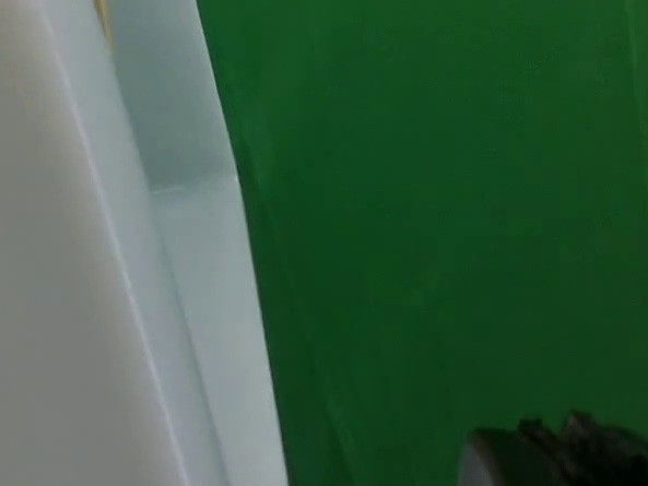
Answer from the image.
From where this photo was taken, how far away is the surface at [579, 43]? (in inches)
23.8 inches.
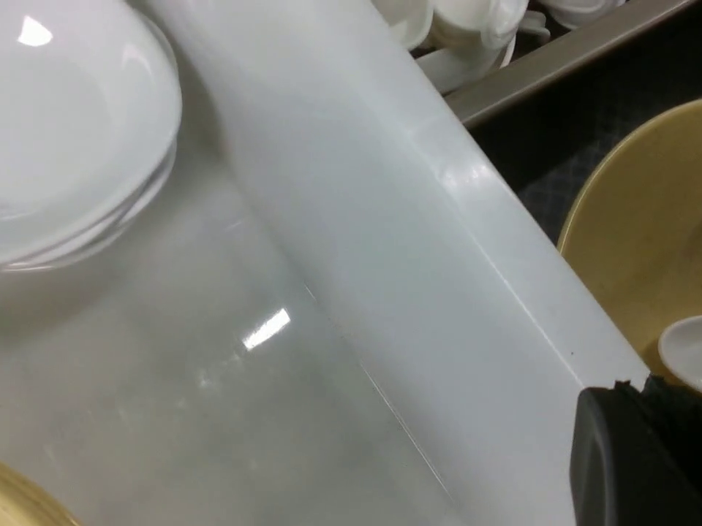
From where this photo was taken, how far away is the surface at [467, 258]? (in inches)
7.1 inches.
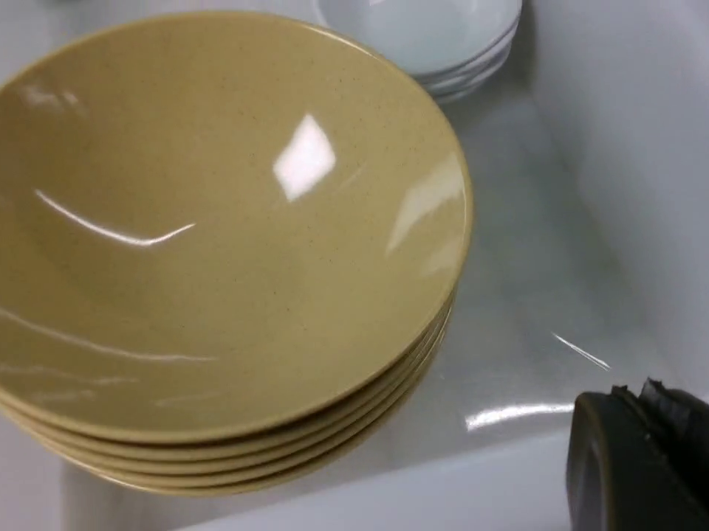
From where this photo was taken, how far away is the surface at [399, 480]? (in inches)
8.3 inches.
